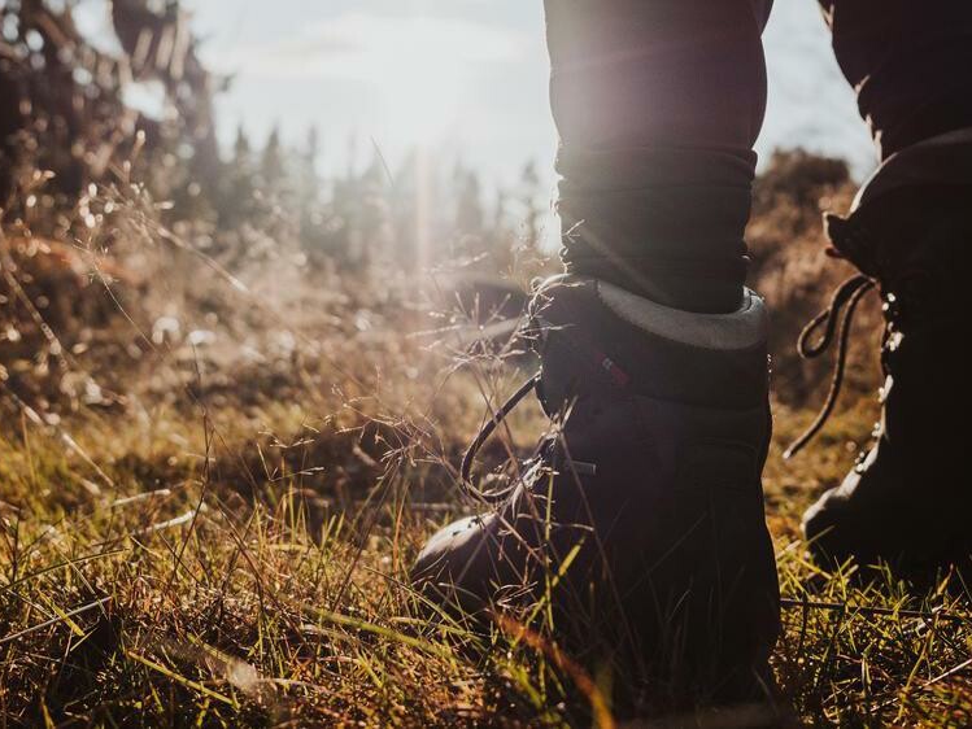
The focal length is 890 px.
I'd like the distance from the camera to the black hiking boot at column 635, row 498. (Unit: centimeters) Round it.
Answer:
The depth is 44 cm.
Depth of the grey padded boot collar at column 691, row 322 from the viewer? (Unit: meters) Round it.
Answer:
I'd say 0.44 m.
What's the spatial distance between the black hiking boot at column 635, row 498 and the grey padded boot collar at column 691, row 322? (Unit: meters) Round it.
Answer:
Around 0.09 m, point to point.
